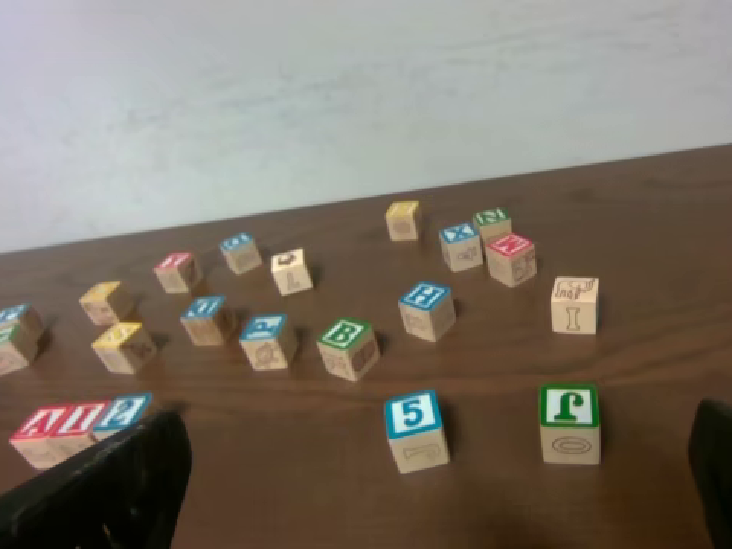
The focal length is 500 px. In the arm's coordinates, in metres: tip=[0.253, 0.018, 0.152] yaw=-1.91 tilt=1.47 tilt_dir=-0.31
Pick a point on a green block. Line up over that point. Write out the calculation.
Green block: at (571, 423)
Going straight down, the gripper lands: below the image
Error right in the image ≈ 0.046 m
Error up in the image ≈ 0.116 m
Image right, in the arm's axes = (cos(yaw), sin(yaw)) = (cos(-1.91), sin(-1.91)) = (-0.333, -0.943)
Image up, in the arm's axes = (-sin(yaw), cos(yaw)) = (0.943, -0.333)
Move = error right * image right + error up * image up = 0.046 * (-0.333, -0.943) + 0.116 * (0.943, -0.333) = (0.094, -0.082) m
Target = tip + move = (0.253, 0.018) + (0.094, -0.082) = (0.347, -0.064) m
Length of the move = sqrt(0.094^2 + (-0.082)^2) = 0.125 m
Already lined up (within 0.02 m)? 0.125 >= 0.02, so no
